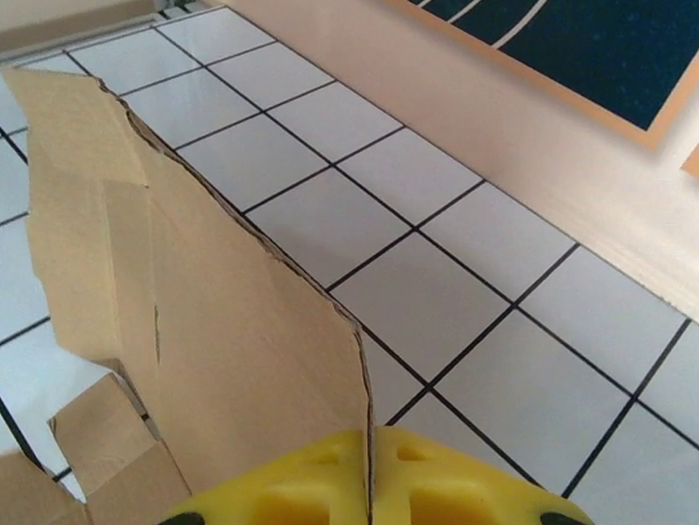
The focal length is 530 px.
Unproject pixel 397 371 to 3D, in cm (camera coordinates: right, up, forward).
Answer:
(3.2, -7.1, 34.5)

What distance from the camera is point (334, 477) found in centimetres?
7.2

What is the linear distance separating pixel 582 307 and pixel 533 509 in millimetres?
366

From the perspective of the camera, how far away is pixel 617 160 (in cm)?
38.2

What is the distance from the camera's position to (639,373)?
0.362m

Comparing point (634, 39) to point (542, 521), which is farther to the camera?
point (634, 39)

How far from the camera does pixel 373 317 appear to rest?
1.217 feet

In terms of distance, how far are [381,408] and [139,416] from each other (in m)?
0.143

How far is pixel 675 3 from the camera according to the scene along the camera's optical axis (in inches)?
12.20

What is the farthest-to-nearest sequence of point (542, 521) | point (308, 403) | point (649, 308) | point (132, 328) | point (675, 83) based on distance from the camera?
point (649, 308) > point (675, 83) > point (132, 328) > point (308, 403) > point (542, 521)

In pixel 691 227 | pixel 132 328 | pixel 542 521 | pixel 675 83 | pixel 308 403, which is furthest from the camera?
pixel 691 227

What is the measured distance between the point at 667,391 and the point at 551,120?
0.701 ft

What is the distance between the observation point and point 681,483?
0.315m

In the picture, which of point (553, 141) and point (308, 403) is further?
point (553, 141)

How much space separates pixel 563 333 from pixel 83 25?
64.6 cm

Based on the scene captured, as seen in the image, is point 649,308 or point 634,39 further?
point 649,308

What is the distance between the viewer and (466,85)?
1.467 ft

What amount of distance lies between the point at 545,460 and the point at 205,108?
1.368ft

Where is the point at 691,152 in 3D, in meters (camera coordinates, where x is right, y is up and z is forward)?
(0.226, 0.073, 0.342)

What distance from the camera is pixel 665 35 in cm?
32.2

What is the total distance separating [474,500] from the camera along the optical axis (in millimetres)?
69

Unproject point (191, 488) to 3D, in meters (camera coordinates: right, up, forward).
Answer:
(-0.084, -0.120, 0.278)

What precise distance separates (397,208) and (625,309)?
195 millimetres
